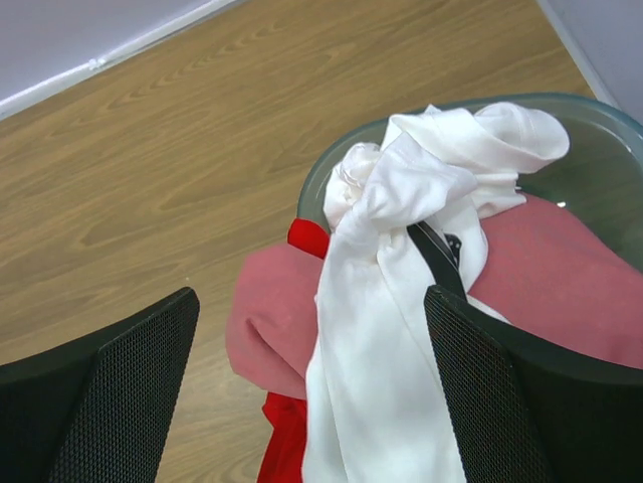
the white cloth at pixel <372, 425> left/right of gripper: right
